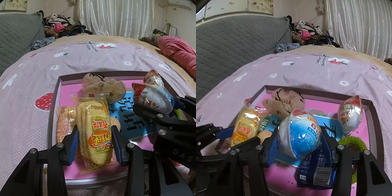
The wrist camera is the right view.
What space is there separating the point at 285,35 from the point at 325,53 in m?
0.805

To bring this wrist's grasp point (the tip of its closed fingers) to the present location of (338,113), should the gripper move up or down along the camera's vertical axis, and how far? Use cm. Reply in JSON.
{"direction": "up", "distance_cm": 1.9}

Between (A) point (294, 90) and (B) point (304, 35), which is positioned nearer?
(A) point (294, 90)

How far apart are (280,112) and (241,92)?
24.3 centimetres

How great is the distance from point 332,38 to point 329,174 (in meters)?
2.162

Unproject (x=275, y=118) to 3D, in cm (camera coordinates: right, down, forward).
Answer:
(-4.3, 4.6, 20.7)

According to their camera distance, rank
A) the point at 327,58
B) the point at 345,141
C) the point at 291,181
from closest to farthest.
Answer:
the point at 291,181, the point at 345,141, the point at 327,58

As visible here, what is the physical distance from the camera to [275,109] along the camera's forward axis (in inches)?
6.49

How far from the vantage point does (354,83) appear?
26.8 cm

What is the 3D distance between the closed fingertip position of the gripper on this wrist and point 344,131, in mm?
81

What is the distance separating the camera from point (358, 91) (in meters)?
0.233

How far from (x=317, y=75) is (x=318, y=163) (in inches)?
11.67

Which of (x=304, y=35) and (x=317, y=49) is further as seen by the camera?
(x=304, y=35)

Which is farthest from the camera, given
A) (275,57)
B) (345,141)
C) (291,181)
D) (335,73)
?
(275,57)

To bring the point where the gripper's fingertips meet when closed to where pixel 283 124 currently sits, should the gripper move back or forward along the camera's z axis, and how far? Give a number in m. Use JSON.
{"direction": "back", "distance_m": 0.030}

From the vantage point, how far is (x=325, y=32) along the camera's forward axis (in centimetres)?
170.8

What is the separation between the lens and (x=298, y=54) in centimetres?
65.1

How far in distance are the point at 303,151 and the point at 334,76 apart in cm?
30.8

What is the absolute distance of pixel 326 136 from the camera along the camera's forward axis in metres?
0.087

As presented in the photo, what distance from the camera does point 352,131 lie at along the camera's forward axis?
130mm

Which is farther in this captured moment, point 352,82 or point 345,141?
point 352,82

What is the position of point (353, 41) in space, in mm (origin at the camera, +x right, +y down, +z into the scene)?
(1352, -1358, 1525)

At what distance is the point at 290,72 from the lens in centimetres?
37.6

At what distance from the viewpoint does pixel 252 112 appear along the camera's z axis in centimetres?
14.8

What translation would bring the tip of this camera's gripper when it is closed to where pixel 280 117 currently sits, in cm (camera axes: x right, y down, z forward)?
(-3.4, -1.2, 4.2)

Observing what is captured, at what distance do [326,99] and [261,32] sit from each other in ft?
3.318

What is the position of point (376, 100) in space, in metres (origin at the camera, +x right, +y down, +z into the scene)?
(0.247, 0.003, 0.196)
